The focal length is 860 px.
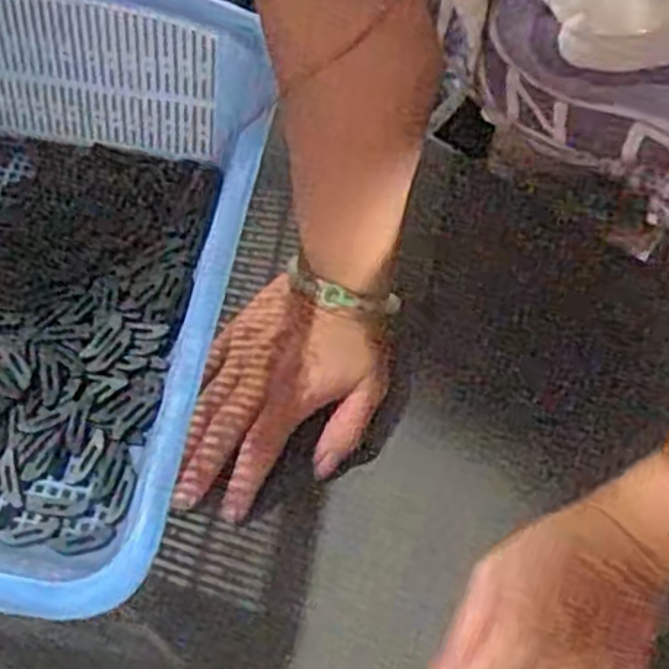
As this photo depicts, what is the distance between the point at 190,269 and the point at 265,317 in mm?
64

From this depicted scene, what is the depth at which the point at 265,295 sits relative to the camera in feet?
1.654

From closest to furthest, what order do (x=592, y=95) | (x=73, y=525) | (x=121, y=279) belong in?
(x=592, y=95), (x=73, y=525), (x=121, y=279)

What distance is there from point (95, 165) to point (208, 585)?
284mm

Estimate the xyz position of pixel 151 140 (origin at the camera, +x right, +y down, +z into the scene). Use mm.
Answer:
(-122, -126, 560)

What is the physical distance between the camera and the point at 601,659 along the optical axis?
0.376m

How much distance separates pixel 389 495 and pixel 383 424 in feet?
0.131

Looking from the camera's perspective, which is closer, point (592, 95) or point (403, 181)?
point (592, 95)

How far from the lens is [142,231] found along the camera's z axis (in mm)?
532

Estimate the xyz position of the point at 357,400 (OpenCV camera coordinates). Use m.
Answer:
(0.010, 0.037, 0.474)

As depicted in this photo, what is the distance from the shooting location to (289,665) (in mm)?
431

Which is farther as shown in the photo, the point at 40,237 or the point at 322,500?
the point at 40,237

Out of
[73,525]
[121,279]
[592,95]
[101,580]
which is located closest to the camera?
[592,95]

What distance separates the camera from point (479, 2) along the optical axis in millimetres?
267

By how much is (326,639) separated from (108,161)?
12.99 inches

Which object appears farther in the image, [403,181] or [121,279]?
[121,279]

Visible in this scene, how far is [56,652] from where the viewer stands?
0.416 m

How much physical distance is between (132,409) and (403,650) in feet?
0.642

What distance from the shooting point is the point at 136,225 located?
533 millimetres

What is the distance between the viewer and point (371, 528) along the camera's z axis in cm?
47.0

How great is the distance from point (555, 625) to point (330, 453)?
147 mm

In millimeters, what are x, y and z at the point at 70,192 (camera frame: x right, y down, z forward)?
(-172, -92, 546)

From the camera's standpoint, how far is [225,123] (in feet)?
1.752
